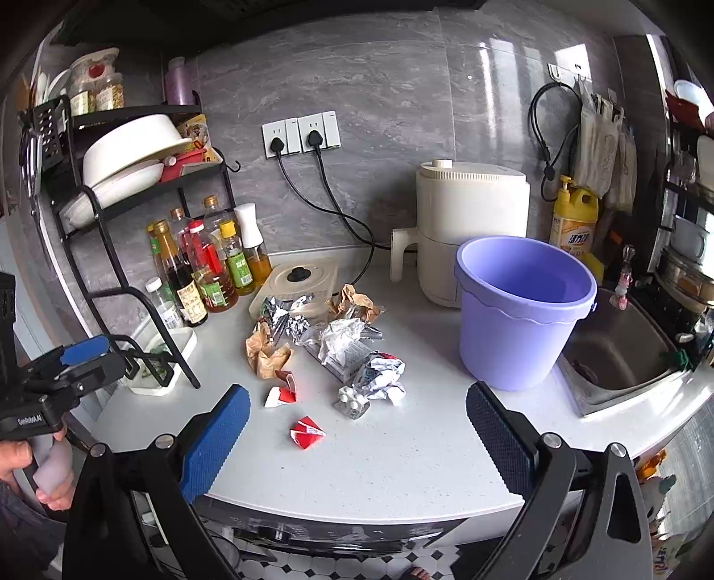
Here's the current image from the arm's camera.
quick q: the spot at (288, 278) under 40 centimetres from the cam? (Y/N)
N
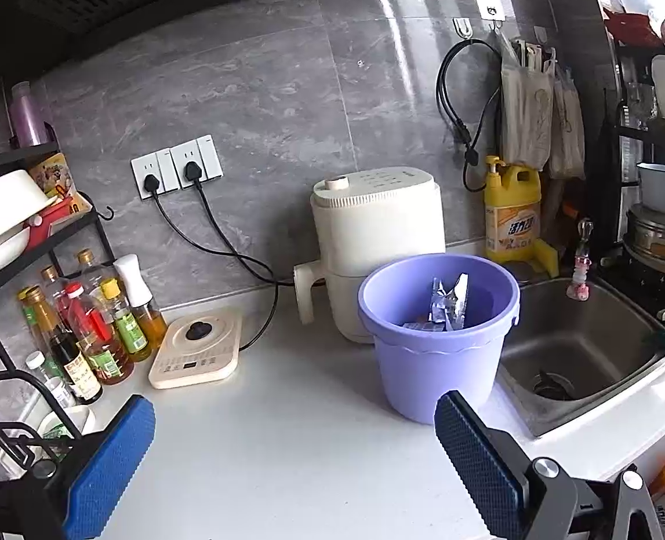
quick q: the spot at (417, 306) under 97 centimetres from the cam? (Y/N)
Y
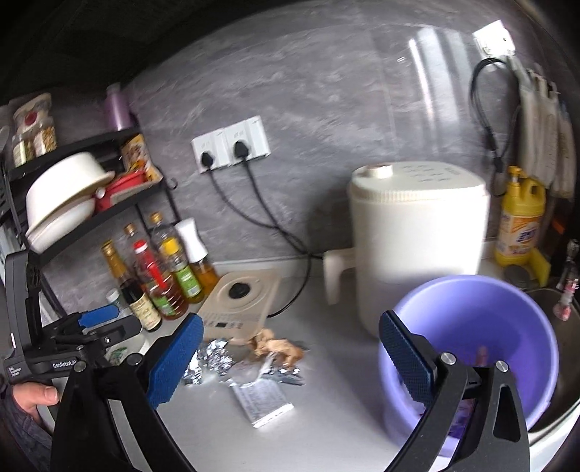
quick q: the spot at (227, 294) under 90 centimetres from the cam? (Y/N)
Y
